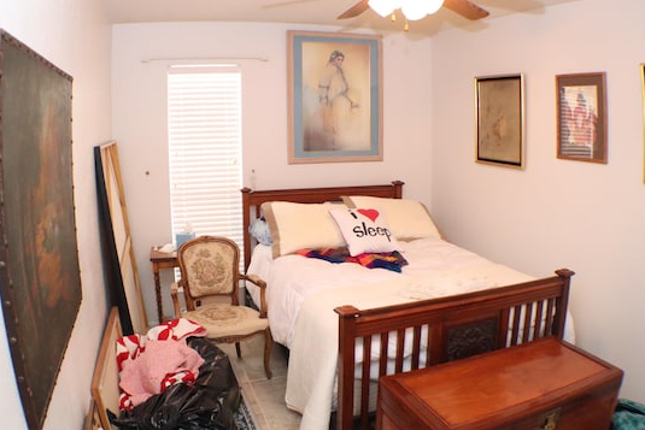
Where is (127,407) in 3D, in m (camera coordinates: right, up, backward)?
(-0.92, -0.90, -2.45)

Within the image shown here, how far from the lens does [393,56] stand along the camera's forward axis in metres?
4.60

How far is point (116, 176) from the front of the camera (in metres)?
3.41

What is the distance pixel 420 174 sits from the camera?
191 inches

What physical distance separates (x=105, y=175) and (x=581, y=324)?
3.01 m

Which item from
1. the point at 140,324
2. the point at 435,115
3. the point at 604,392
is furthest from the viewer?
the point at 435,115

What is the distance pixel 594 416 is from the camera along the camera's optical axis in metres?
2.51

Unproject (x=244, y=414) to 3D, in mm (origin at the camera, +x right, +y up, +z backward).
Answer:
(-455, -1160, -3061)

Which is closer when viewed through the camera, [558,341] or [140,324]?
[558,341]

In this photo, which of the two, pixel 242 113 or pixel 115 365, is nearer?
pixel 115 365

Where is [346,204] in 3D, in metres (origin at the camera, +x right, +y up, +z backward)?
(0.20, 0.09, -4.32)

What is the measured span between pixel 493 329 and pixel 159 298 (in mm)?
2409

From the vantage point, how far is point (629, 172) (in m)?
3.08

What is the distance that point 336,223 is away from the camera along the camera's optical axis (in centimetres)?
396

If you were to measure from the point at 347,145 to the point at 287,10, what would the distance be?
1.30 m

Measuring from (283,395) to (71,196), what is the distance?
6.61 ft

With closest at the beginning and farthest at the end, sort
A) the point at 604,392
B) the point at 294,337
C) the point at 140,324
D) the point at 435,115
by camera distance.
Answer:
the point at 604,392 < the point at 294,337 < the point at 140,324 < the point at 435,115

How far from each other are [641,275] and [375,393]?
5.39ft

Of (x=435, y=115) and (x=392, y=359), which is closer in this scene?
(x=392, y=359)

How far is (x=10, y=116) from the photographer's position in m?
1.04

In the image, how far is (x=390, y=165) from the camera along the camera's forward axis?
4743 mm

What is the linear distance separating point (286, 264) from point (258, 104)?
141 cm

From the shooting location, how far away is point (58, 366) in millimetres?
1373
